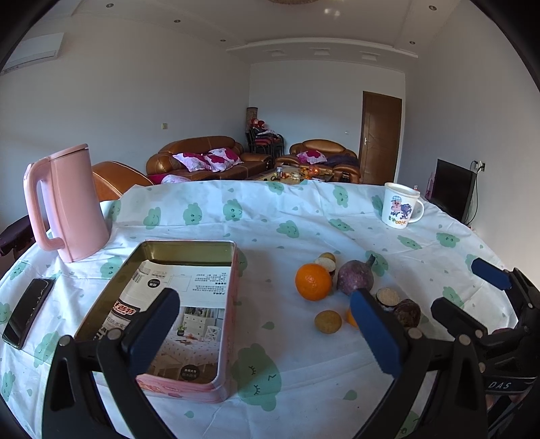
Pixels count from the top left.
Would moving the orange located at (312, 281) a bit to the left, as the camera sees it, bring it sideways closer to the pink kettle?
Answer:
Yes
To slide the pink kettle to the nearest side edge of the photo, which way should it move, left or right?
Answer:
Left
